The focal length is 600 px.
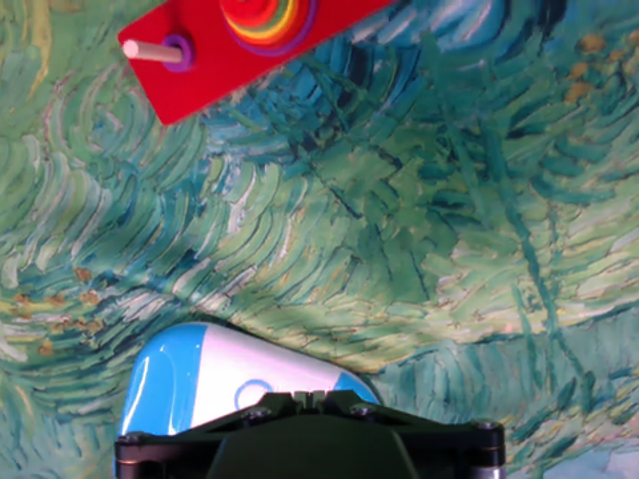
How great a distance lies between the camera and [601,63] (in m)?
0.361

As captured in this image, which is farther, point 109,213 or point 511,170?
point 109,213

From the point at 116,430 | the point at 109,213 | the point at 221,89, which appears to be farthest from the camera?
the point at 116,430

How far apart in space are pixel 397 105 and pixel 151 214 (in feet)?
0.584

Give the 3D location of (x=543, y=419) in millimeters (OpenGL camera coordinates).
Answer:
(152, -122, -409)

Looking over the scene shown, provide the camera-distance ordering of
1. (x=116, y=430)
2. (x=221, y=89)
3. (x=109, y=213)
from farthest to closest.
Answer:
(x=116, y=430) → (x=109, y=213) → (x=221, y=89)

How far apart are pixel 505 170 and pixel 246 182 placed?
0.541ft

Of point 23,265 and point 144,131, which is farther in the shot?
point 23,265

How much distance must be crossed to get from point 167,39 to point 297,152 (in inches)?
4.14

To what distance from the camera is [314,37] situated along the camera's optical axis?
0.365m

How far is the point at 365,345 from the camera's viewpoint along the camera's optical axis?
0.410m

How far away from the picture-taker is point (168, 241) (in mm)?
408

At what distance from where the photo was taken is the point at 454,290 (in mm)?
397

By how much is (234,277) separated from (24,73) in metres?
0.191

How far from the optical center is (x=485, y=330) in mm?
400

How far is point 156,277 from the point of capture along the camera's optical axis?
1.354ft

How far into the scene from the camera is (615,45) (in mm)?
358

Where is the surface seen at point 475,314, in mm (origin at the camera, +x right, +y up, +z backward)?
(104, -50, -399)

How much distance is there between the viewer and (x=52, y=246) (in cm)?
41.5

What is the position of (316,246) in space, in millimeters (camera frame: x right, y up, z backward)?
(-2, -5, -400)

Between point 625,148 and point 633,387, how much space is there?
158mm

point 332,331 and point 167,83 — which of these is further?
point 332,331

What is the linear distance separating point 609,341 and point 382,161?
18.9 cm
